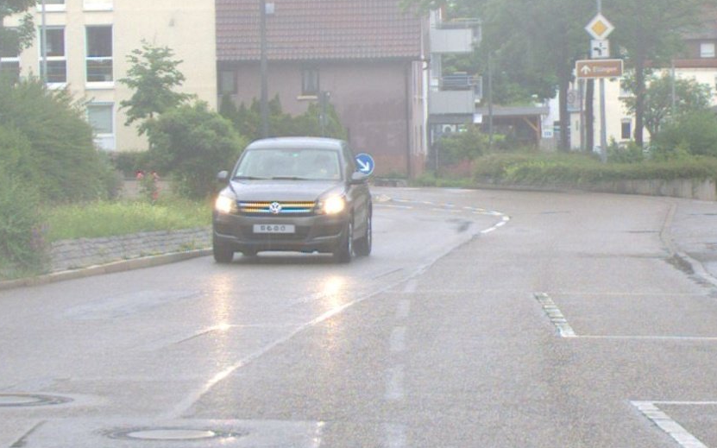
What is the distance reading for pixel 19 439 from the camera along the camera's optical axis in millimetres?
14747

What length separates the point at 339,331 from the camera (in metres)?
23.7

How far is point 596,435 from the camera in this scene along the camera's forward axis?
15337 mm

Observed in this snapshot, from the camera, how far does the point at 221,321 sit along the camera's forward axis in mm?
24663

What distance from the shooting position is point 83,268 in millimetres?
32005

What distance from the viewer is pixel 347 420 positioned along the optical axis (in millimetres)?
16163

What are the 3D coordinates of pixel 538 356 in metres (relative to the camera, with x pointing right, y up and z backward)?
(1.27, -0.92, -20.90)

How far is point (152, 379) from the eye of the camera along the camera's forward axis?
61.2 feet

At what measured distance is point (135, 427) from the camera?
15.4 m

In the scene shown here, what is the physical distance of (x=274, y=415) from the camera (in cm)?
1623

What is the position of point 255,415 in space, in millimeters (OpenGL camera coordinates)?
(-561, -1037, -16109)

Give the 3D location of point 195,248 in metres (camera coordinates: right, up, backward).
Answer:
(-2.10, -0.31, -38.04)

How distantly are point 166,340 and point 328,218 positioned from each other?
51.9ft
